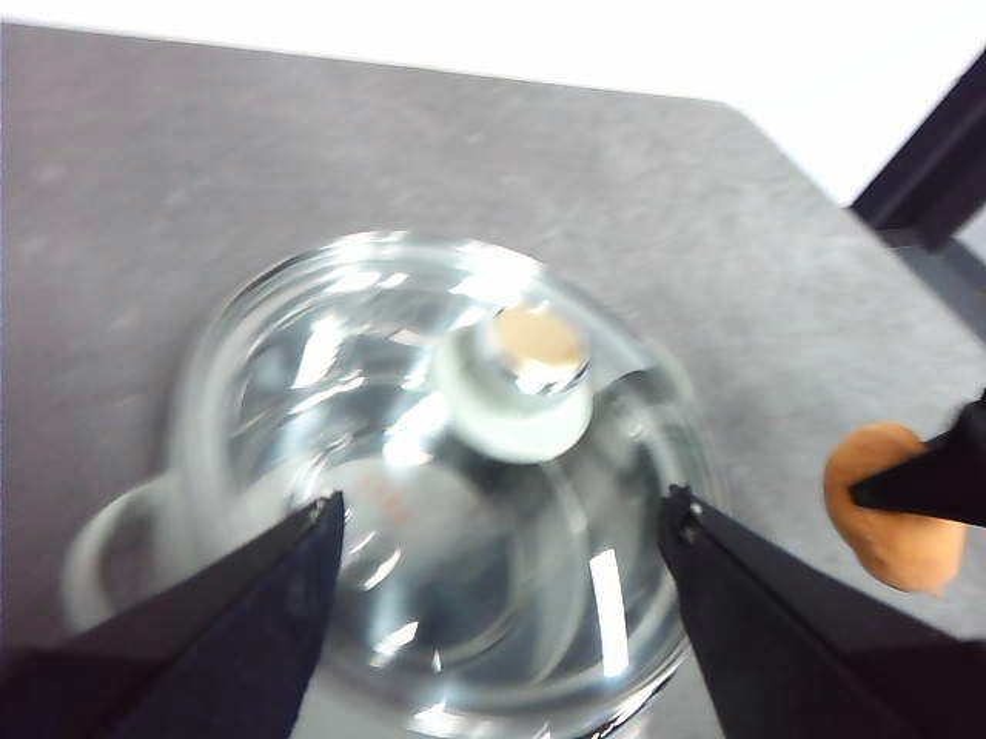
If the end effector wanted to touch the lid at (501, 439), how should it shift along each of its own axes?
0.1cm left, 4.6cm down and 12.5cm forward
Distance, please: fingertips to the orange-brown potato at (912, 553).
25.2cm
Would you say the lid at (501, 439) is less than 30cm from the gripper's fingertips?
yes
